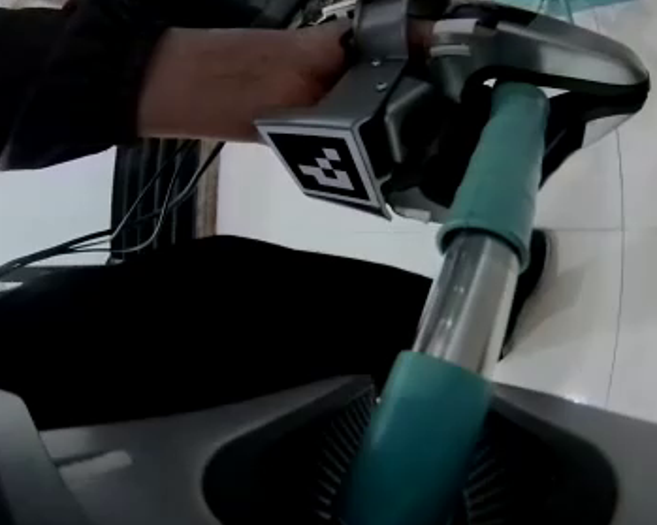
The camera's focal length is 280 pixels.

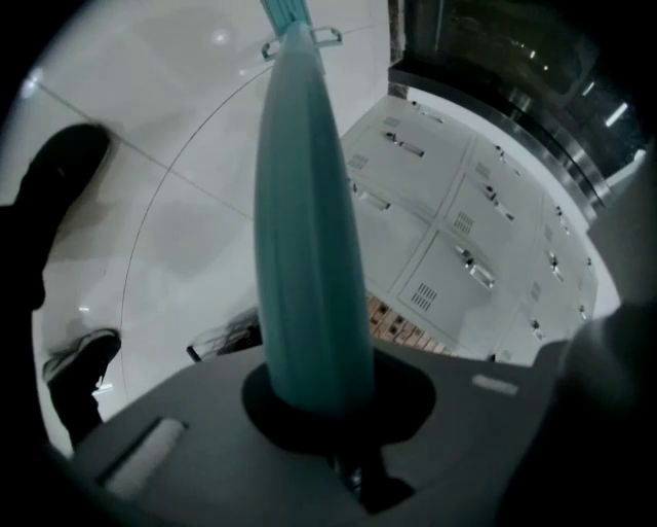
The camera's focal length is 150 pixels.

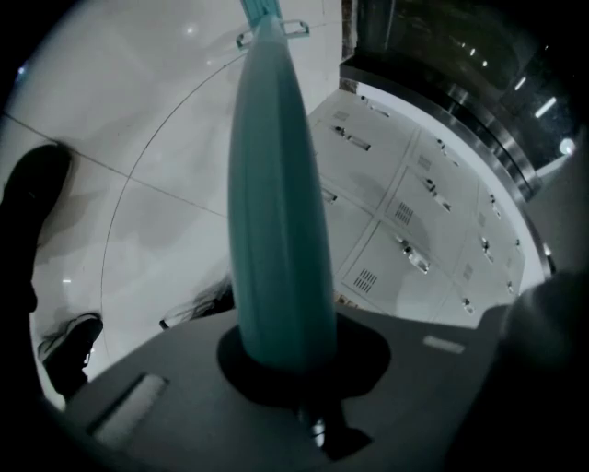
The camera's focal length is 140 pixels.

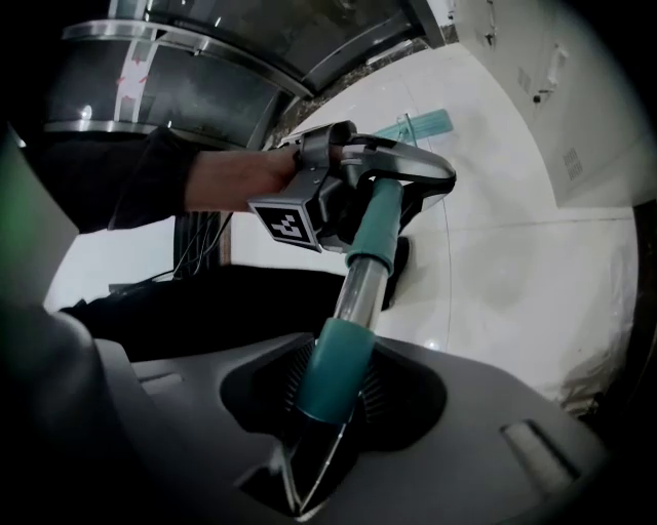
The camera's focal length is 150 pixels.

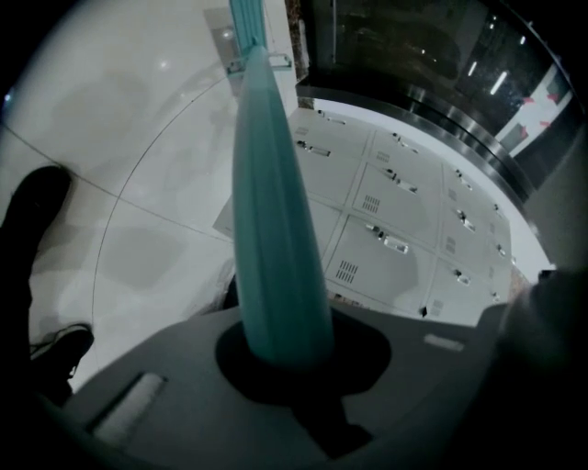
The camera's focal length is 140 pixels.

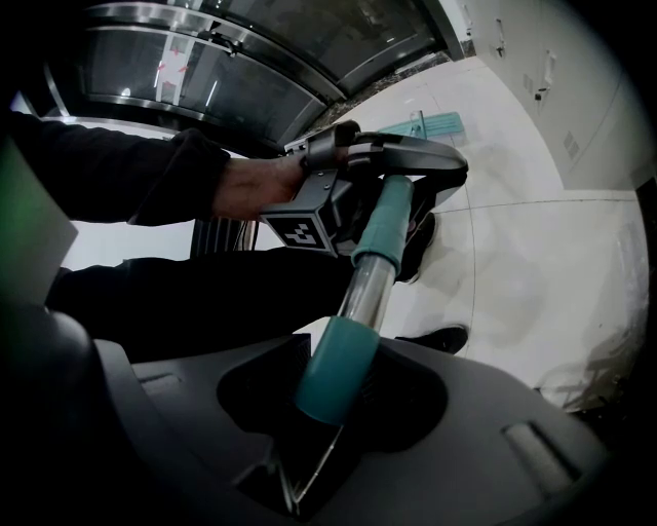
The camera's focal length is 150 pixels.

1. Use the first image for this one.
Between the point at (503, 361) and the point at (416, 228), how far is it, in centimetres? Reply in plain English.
In the real scene, the point at (416, 228) and the point at (503, 361) are separated by 35.9 centimeters, point to point.
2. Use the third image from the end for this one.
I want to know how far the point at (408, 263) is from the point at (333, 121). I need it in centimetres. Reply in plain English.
The actual distance between the point at (408, 263) and the point at (333, 121) is close to 77.5 centimeters.
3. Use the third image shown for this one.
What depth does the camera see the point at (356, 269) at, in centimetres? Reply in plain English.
The camera is separated from the point at (356, 269) by 42.4 centimeters.
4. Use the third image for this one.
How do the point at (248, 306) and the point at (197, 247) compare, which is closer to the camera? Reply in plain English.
For the point at (248, 306) versus the point at (197, 247), closer to the camera is the point at (248, 306).
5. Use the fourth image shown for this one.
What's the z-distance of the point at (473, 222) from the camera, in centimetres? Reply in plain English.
The scene depth at the point at (473, 222) is 35.1 centimeters.
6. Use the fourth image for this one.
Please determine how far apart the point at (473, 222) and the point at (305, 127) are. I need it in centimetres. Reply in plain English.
The Euclidean distance from the point at (473, 222) to the point at (305, 127) measures 99.8 centimeters.
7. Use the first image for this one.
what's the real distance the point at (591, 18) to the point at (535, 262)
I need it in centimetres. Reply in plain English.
The distance from the point at (591, 18) to the point at (535, 262) is 46.6 centimeters.
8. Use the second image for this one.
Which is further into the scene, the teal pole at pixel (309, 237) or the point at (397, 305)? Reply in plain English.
Of the pair the teal pole at pixel (309, 237) and the point at (397, 305), the one farther out is the point at (397, 305).
